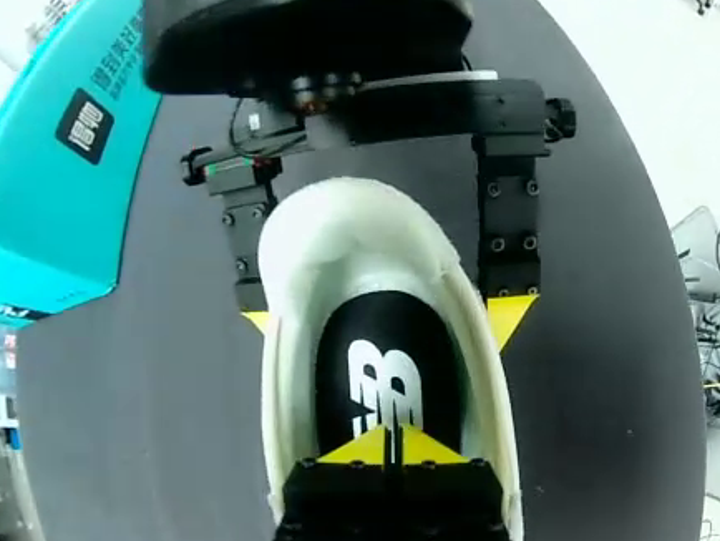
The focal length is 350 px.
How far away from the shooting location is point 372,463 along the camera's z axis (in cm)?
8.2

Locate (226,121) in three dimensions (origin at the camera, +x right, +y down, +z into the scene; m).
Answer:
(-0.114, -0.127, 0.263)

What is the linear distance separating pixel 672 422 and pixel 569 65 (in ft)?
0.882

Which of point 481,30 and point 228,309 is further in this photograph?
point 481,30

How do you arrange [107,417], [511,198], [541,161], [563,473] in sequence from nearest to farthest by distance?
[511,198]
[563,473]
[541,161]
[107,417]

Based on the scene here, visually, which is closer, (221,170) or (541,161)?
(221,170)

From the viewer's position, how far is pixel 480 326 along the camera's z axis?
9.2 cm

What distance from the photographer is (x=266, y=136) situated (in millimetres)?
119

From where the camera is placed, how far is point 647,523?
109 mm

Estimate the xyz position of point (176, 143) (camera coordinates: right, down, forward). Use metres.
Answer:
(-0.168, -0.119, 0.274)

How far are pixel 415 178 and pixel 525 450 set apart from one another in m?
0.165

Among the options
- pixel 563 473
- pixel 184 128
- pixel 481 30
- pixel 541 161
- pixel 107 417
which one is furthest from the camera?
pixel 184 128

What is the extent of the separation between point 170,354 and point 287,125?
0.582 feet

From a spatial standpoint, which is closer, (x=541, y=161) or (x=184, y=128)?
(x=541, y=161)

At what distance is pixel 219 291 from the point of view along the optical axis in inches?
8.42

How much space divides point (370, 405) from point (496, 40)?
288mm

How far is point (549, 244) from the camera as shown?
0.174 m

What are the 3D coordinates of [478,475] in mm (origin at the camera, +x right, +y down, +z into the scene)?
(28, 49, 70)

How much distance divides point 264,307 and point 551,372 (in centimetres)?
14.3

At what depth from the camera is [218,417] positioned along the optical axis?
0.190m

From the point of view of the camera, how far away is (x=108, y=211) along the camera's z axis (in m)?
0.241

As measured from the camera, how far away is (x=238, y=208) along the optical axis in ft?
0.439

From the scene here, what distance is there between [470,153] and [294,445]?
186 mm
